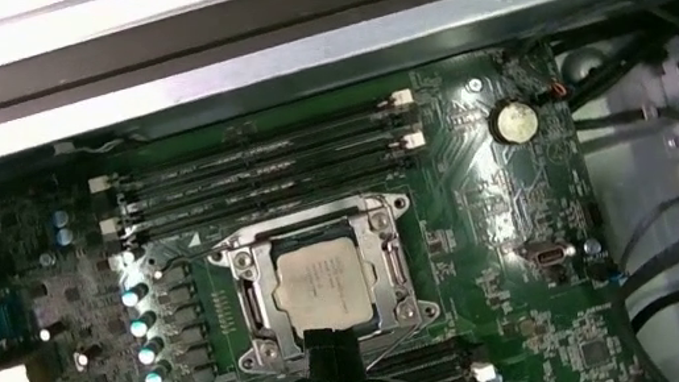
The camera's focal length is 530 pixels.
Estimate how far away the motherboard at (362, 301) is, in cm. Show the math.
Physical size ≈ 27.9 cm
Endpoints: (42, 375), (602, 246)
Size in the image = √((602 − 42)² + (375 − 246)²) = 575 px
Distance = focal length × physical size ÷ size in the image = 530 × 27.9 ÷ 575 = 25.7 cm
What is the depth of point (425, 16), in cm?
11.1
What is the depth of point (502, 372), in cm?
26.0
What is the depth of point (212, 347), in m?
0.258
